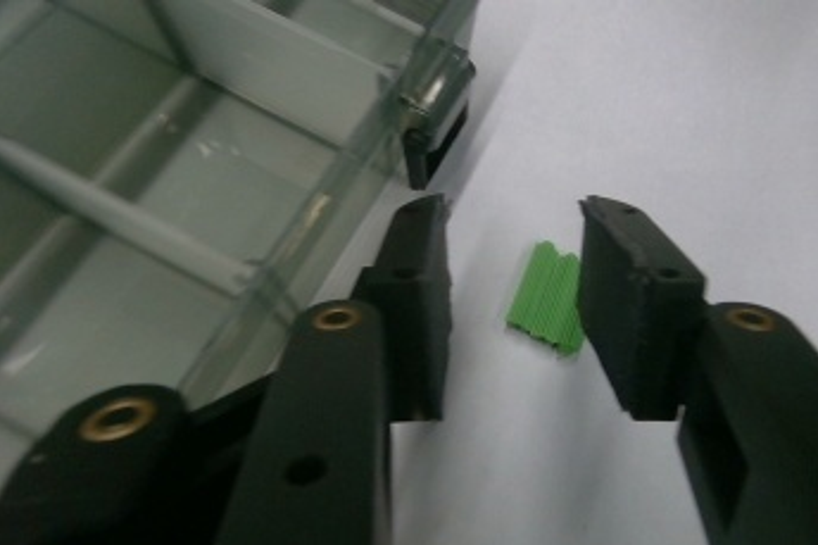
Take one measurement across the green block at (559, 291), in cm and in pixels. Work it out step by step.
Real size ≈ 2.5 cm
Opposite edges: (540, 340), (574, 254)
Apparent size = sqrt((574 - 540)^2 + (340 - 254)^2) = 92 px
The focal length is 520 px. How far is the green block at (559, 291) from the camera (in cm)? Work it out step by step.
Distance = focal length * real size / apparent size = 520 * 2.5 / 92 = 14.1 cm
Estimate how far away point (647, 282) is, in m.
0.08
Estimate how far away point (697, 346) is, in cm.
7.7
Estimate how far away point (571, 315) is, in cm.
13.4
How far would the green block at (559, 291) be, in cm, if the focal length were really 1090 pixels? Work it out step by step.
Distance = focal length * real size / apparent size = 1090 * 2.5 / 92 = 29.6 cm
